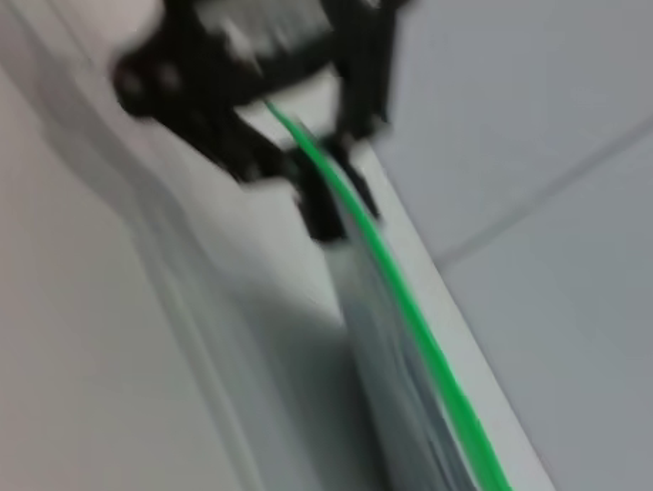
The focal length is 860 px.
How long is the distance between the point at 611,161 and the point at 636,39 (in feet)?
0.325

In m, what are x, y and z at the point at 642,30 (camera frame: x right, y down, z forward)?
(0.228, -0.155, 0.622)

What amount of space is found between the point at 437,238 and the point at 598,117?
0.477ft

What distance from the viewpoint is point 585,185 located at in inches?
23.50

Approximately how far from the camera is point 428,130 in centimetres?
70.7

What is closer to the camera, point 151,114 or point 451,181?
point 151,114

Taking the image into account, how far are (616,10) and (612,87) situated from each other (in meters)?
0.068

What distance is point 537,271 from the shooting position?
59.2 cm

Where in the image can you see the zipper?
(436,367)

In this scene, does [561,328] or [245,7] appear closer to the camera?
[245,7]

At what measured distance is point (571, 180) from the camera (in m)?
0.606

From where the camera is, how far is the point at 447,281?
633 millimetres

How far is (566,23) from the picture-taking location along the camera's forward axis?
0.667 m

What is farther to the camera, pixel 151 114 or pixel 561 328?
pixel 561 328

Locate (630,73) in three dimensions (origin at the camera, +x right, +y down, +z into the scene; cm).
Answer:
(21.7, -12.3, 61.3)

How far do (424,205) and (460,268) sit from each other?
68mm

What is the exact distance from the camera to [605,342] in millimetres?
540

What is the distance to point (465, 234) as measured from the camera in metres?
0.641
